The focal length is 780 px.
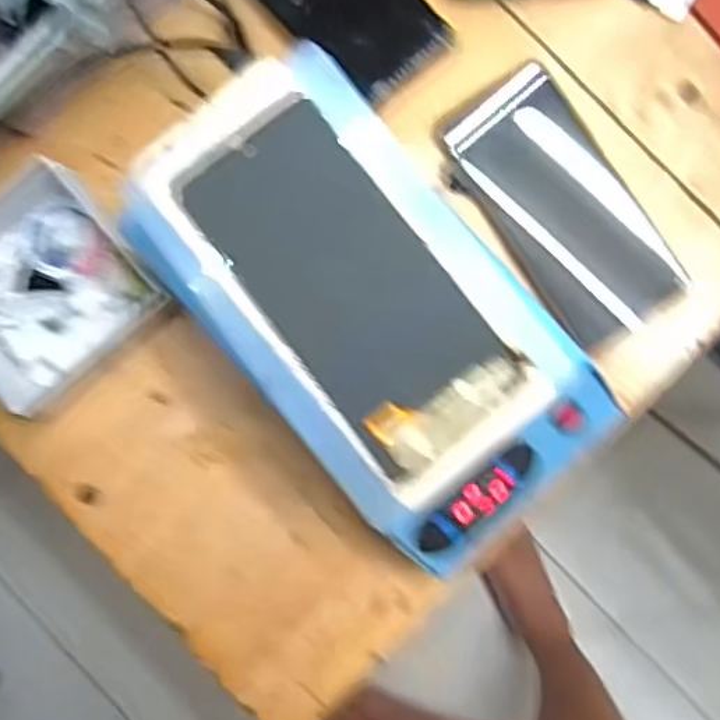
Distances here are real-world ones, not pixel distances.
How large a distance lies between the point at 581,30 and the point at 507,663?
0.938 m

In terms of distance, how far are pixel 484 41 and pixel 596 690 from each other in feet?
2.507

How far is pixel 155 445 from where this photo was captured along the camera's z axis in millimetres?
467

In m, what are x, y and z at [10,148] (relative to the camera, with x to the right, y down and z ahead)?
(-0.210, -0.130, 0.479)

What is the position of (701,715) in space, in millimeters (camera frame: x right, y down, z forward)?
(493, 506, 1128)

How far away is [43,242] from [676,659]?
1.071m

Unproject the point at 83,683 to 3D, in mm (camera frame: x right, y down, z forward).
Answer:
(-409, 478, 1239)

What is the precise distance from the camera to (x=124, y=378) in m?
0.464

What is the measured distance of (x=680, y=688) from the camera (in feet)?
3.751

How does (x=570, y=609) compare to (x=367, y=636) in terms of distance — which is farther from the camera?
(x=570, y=609)

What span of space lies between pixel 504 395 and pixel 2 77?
299 mm

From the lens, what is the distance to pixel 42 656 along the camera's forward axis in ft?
4.063

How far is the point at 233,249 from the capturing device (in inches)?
18.89

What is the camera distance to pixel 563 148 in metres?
0.450

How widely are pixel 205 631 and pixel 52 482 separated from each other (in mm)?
124

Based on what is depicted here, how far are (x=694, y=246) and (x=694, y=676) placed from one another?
912mm

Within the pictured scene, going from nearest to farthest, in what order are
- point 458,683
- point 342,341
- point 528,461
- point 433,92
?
point 528,461 < point 433,92 < point 342,341 < point 458,683

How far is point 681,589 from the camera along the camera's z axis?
114.7 cm

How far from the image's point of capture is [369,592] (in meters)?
0.464

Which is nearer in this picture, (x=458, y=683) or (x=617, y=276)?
(x=617, y=276)

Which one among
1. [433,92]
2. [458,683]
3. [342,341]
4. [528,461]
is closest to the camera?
[528,461]

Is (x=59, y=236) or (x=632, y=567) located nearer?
(x=59, y=236)

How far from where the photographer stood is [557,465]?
404 millimetres
